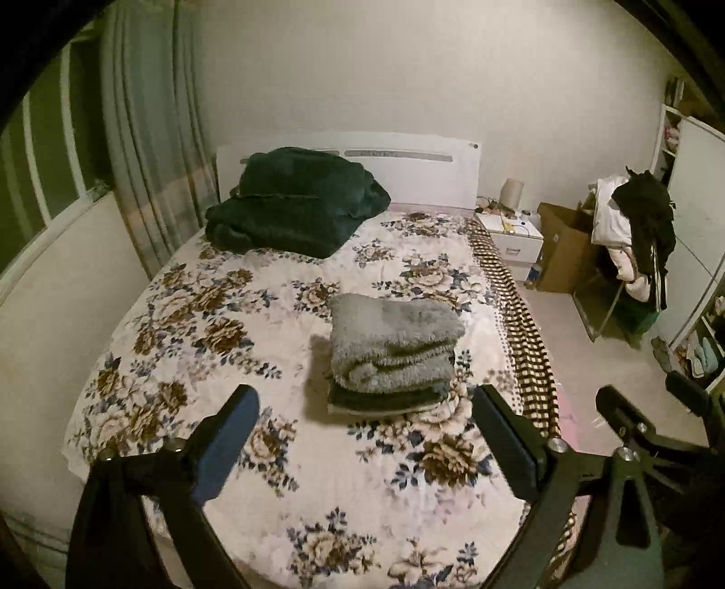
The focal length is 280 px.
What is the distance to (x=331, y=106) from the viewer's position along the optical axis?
4.879 ft

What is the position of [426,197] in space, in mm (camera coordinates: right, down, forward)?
(412, -724, 1734)

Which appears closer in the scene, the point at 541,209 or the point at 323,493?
the point at 323,493

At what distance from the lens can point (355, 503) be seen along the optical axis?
0.466 meters

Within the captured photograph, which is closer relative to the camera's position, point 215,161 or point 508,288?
point 508,288

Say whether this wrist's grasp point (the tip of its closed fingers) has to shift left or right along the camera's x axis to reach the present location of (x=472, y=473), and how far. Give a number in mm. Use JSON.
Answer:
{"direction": "right", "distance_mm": 243}

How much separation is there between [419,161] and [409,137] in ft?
0.551

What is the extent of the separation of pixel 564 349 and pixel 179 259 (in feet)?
7.438

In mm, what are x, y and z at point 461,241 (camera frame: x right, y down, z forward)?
(492, -326, 1335)

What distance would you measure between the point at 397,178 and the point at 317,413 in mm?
1544

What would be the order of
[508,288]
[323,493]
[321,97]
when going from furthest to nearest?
[321,97] > [508,288] > [323,493]

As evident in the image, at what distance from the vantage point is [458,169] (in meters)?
1.616

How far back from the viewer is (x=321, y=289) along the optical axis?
3.190ft

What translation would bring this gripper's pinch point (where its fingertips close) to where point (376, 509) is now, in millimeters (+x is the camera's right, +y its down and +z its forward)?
(25, 382, 327)

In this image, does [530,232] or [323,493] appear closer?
[323,493]

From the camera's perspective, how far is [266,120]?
1.520 metres

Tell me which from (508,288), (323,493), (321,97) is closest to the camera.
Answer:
(323,493)

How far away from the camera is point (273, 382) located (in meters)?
0.669

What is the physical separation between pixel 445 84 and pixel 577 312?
6.365 feet

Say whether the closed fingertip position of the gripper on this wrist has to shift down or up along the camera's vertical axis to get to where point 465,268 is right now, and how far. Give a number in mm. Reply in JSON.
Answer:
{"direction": "up", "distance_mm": 195}

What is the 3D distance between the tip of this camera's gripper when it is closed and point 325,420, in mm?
543

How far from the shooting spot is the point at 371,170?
164.9 centimetres

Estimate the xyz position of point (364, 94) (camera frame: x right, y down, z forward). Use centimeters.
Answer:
(0.3, -137.5, 143.4)

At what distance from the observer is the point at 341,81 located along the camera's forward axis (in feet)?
4.509

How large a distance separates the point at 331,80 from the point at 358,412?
187.8 centimetres

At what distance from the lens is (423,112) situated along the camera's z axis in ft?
4.899

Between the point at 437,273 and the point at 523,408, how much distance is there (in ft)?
2.080
